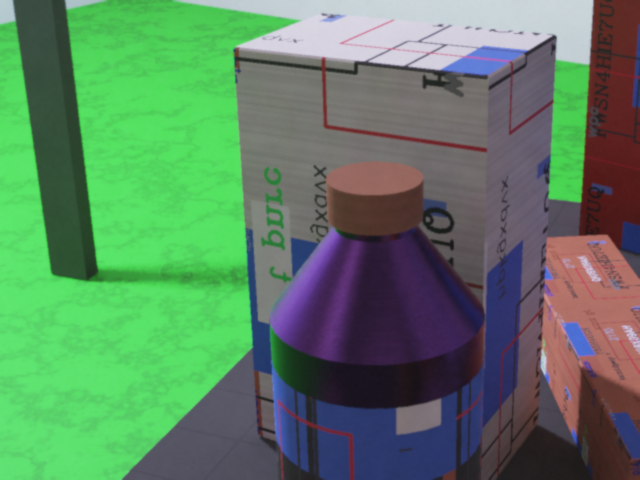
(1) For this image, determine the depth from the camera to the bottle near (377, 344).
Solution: The scene depth at the bottle near (377, 344) is 0.337 meters.
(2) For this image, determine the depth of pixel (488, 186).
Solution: The scene depth at pixel (488, 186) is 0.394 meters.
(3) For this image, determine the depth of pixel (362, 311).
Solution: The scene depth at pixel (362, 311) is 0.340 meters.
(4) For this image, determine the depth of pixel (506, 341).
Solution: The scene depth at pixel (506, 341) is 0.440 meters.
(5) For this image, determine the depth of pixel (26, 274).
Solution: The scene depth at pixel (26, 274) is 2.160 meters.
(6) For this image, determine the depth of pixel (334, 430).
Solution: The scene depth at pixel (334, 430) is 0.349 meters.
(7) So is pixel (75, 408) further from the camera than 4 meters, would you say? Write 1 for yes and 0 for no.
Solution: 0
